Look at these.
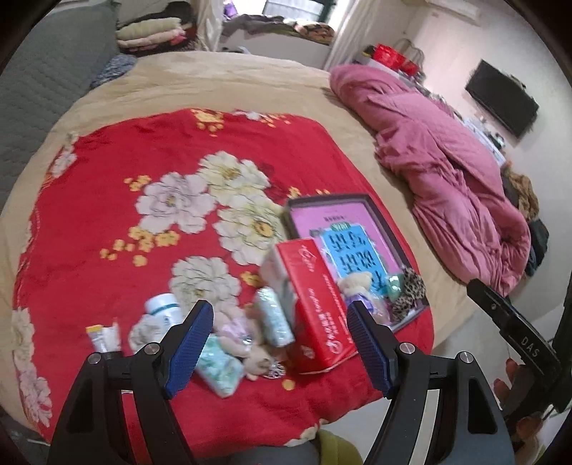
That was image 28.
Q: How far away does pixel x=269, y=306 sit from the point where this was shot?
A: 265mm
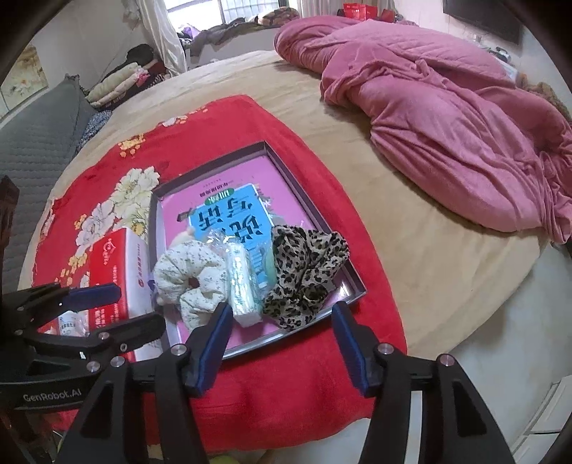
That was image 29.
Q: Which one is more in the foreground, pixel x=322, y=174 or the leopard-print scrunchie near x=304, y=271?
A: the leopard-print scrunchie near x=304, y=271
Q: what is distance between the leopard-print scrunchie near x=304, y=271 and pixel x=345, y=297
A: 67mm
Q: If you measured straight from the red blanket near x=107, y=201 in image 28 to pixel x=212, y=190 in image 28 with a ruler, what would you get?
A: 232mm
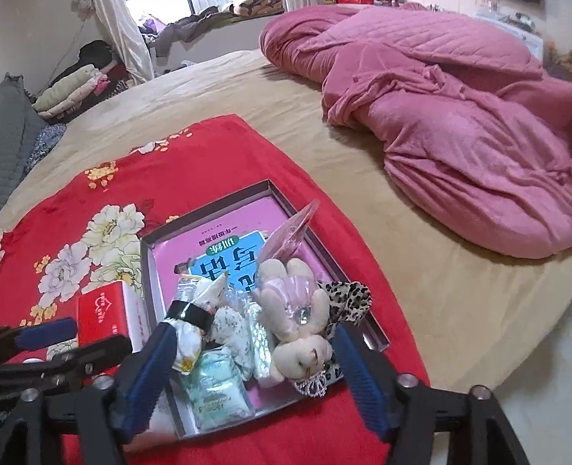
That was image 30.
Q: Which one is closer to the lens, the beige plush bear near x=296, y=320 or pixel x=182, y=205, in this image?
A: the beige plush bear near x=296, y=320
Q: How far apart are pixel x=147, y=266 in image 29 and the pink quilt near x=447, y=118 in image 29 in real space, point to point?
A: 493mm
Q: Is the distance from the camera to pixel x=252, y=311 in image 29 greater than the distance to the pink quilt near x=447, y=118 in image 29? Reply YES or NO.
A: NO
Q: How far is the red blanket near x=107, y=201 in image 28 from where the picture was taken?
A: 341mm
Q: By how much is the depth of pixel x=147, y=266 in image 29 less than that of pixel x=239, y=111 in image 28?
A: 333mm
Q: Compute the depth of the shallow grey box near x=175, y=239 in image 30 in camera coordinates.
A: 406mm
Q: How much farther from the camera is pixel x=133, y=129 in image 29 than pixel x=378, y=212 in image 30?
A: 230mm
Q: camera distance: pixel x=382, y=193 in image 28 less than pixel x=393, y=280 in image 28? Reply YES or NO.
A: NO
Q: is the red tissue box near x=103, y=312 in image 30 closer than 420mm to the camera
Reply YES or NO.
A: YES
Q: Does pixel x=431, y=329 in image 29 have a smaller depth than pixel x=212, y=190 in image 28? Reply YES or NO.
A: YES
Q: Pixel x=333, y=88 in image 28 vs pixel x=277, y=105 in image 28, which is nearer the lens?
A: pixel x=277, y=105 in image 28
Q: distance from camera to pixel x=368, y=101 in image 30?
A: 449mm
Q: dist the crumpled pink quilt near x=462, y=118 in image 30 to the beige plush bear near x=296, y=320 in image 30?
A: 373mm
